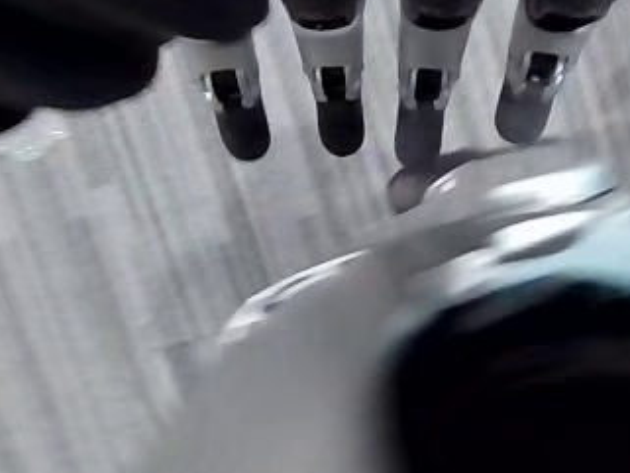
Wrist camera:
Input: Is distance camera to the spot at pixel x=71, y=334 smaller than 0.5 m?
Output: no
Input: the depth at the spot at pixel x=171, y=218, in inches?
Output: Depth: 25.0 in.
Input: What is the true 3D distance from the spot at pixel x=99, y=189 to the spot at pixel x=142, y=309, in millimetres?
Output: It comes to 135 mm.
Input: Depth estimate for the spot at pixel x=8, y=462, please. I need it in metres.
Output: The depth is 0.808 m.
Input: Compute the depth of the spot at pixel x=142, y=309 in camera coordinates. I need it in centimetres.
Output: Its depth is about 67.8 cm.
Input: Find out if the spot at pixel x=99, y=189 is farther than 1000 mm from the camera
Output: no
